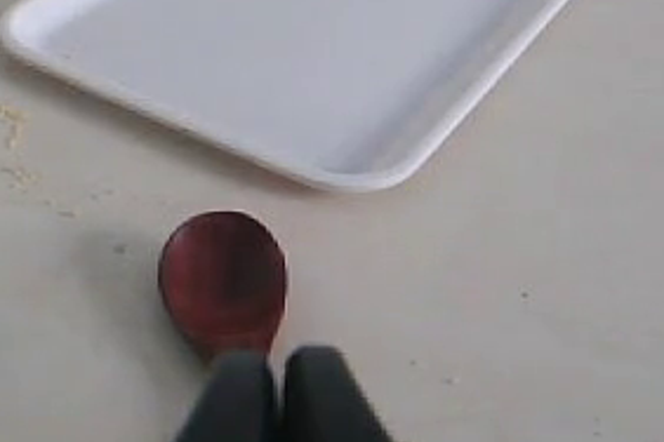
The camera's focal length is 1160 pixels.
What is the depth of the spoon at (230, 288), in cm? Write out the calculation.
Real span: about 4.1 cm
Edge pixels: (158, 288), (286, 288)
Span in the image = 286 - 158 = 128 px
Depth = focal length * real span / span in the image = 1160 * 4.1 / 128 = 37.2 cm
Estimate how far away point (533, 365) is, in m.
0.368
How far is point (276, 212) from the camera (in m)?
0.421
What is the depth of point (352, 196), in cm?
43.1
